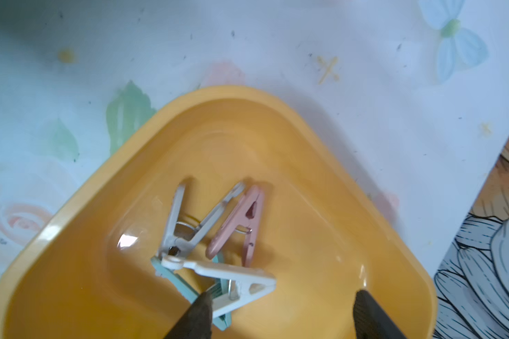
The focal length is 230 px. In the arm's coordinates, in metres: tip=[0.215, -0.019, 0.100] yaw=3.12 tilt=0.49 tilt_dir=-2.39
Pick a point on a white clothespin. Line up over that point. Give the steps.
White clothespin: at (253, 282)
Where the gripper would land: (245, 229)
Error right in the image: about 0.002 m
Error up in the image: about -0.031 m
Image right, in the arm's axes = (cos(yaw), sin(yaw)) = (cos(3.12), sin(3.12)) = (-1.000, 0.022)
Image up, in the arm's axes = (-sin(yaw), cos(yaw)) = (-0.022, -1.000)
Move = error right * image right + error up * image up = 0.002 * (-1.000, 0.022) + (-0.031) * (-0.022, -1.000) = (-0.001, 0.031) m
Goal = tip + move = (0.215, -0.019) + (-0.001, 0.031) = (0.214, 0.012) m
Distance to move = sqrt((-0.001)^2 + 0.031^2) = 0.031 m
Lined up before the move (within 0.02 m)? 0.031 >= 0.02, so no
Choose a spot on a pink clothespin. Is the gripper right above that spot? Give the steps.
Pink clothespin: at (244, 216)
Where the gripper would land: (245, 229)
Error right in the image: about -0.001 m
Error up in the image: about 0.009 m
Image right, in the arm's axes = (cos(yaw), sin(yaw)) = (cos(3.12), sin(3.12)) = (-1.000, 0.022)
Image up, in the arm's axes = (-sin(yaw), cos(yaw)) = (-0.022, -1.000)
Move = error right * image right + error up * image up = -0.001 * (-1.000, 0.022) + 0.009 * (-0.022, -1.000) = (0.001, -0.009) m
Goal = tip + move = (0.215, -0.019) + (0.001, -0.009) = (0.216, -0.028) m
Distance to move = sqrt(0.001^2 + (-0.009)^2) = 0.009 m
Lined up (within 0.02 m)? 0.009 < 0.02, so yes
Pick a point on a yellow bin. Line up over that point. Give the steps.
Yellow bin: at (115, 308)
Where the gripper would land: (245, 229)
Error right in the image: about -0.084 m
Error up in the image: about -0.041 m
Image right, in the arm's axes = (cos(yaw), sin(yaw)) = (cos(3.12), sin(3.12)) = (-1.000, 0.022)
Image up, in the arm's axes = (-sin(yaw), cos(yaw)) = (-0.022, -1.000)
Move = error right * image right + error up * image up = -0.084 * (-1.000, 0.022) + (-0.041) * (-0.022, -1.000) = (0.085, 0.039) m
Goal = tip + move = (0.215, -0.019) + (0.085, 0.039) = (0.300, 0.020) m
Distance to move = sqrt(0.085^2 + 0.039^2) = 0.094 m
Lined up before the move (within 0.02 m)? 0.094 >= 0.02, so no
